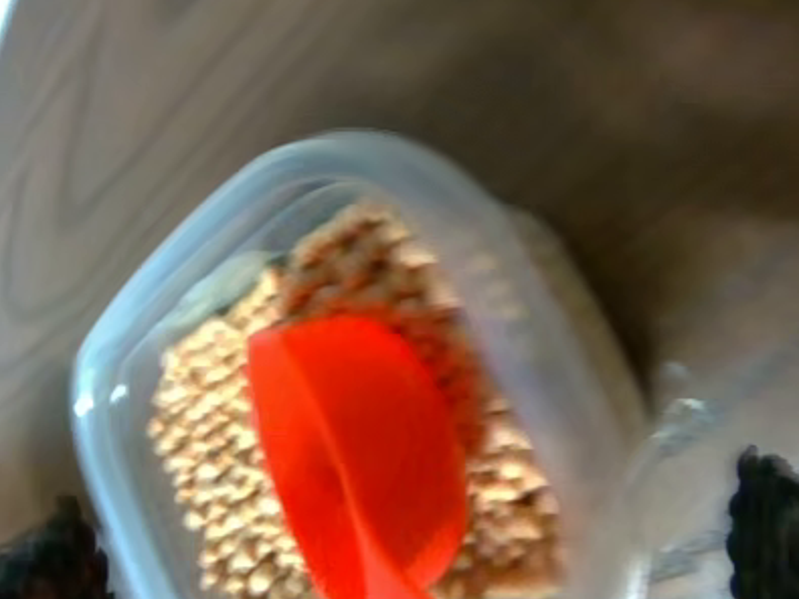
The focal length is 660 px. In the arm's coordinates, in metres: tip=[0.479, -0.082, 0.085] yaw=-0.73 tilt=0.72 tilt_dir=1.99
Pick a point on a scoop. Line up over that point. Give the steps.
Scoop: pixel (363, 450)
Going straight down, the gripper lands at: (529, 461)
Error right in the picture ≈ -0.021 m
Error up in the picture ≈ 0.004 m
Picture right, in the arm's axes = (cos(yaw), sin(yaw)) = (cos(-0.73), sin(-0.73)) = (0.745, -0.667)
Picture up, in the arm's axes = (-sin(yaw), cos(yaw)) = (0.667, 0.745)
Move = error right · picture right + error up · picture up = -0.021 · (0.745, -0.667) + 0.004 · (0.667, 0.745) = (-0.013, 0.017) m
Goal = tip + move = (0.479, -0.082) + (-0.013, 0.017) = (0.466, -0.065) m
Length of the move = √((-0.013)² + 0.017²) = 0.021 m
Lined up already (within 0.02 m)? 0.021 ≥ 0.02, so no
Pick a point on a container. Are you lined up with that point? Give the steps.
Container: pixel (551, 357)
Going straight down, the gripper lands at: (529, 461)
Error right in the picture ≈ 0.012 m
Error up in the picture ≈ 0.026 m
Picture right, in the arm's axes = (cos(yaw), sin(yaw)) = (cos(-0.73), sin(-0.73)) = (0.745, -0.667)
Picture up, in the arm's axes = (-sin(yaw), cos(yaw)) = (0.667, 0.745)
Move = error right · picture right + error up · picture up = 0.012 · (0.745, -0.667) + 0.026 · (0.667, 0.745) = (0.026, 0.011) m
Goal = tip + move = (0.479, -0.082) + (0.026, 0.011) = (0.505, -0.071) m
Length of the move = √(0.026² + 0.011²) = 0.028 m
Lined up (within 0.02 m)? 0.028 ≥ 0.02, so no
